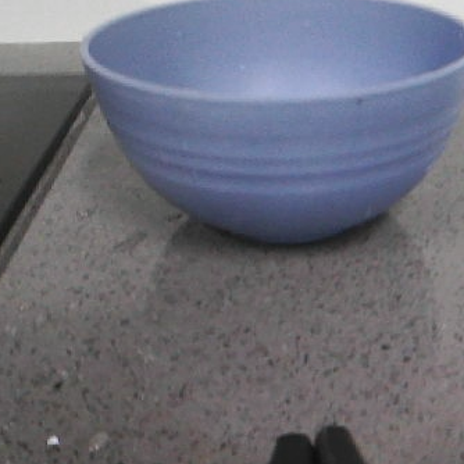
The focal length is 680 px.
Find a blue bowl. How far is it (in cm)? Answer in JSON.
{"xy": [281, 116], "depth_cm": 20.4}
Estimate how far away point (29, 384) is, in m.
0.206
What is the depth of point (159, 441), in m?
0.187
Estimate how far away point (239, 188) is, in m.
0.226
